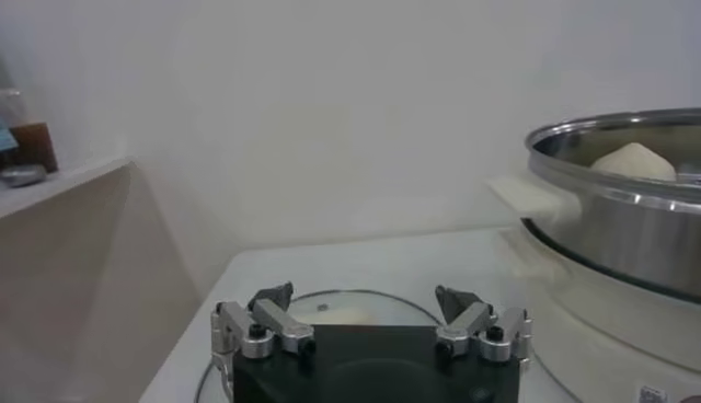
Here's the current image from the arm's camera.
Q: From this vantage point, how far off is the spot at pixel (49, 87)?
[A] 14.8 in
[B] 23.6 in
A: B
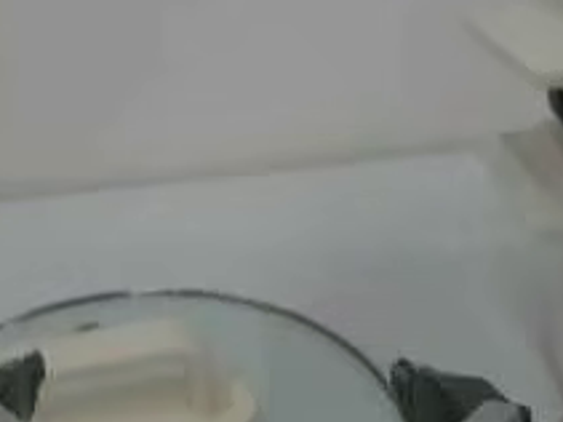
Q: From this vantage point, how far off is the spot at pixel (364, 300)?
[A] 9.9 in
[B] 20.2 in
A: B
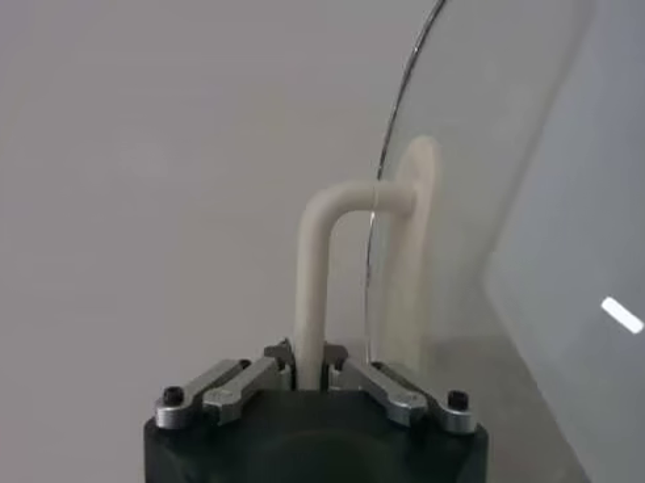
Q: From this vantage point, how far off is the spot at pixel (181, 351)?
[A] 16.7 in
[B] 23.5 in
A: B
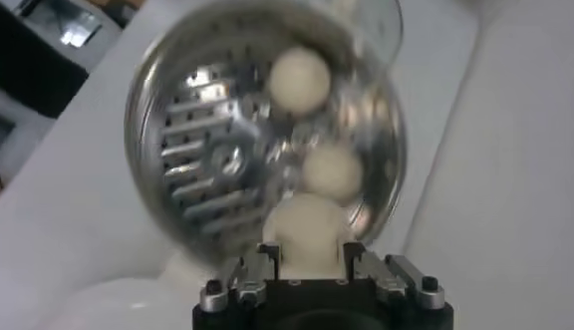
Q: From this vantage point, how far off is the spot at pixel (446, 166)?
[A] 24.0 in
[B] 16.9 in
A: A
